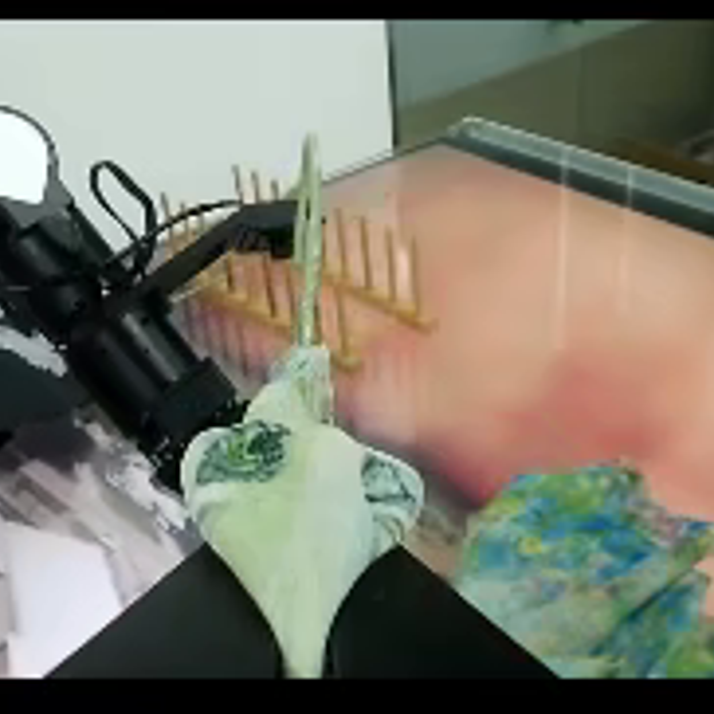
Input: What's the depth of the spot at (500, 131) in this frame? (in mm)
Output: about 1379 mm
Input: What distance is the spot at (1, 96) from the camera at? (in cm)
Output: about 107.7 cm
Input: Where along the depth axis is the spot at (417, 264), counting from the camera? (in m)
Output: about 1.046 m
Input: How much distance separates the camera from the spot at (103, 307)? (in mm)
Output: about 554 mm
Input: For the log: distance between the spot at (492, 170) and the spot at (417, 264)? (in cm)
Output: about 28.7 cm
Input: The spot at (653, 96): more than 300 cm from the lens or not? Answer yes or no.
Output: no
